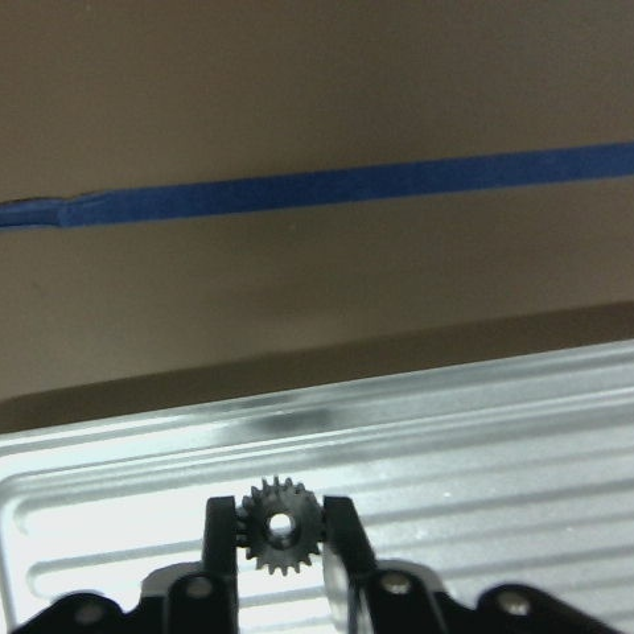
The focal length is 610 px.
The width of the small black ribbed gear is 2 cm.
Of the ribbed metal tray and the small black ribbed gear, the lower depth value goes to the small black ribbed gear.
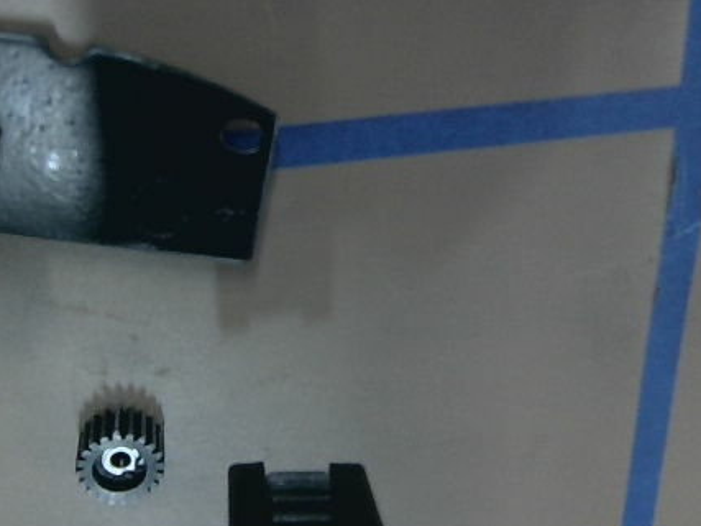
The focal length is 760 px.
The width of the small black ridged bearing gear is 2 cm.
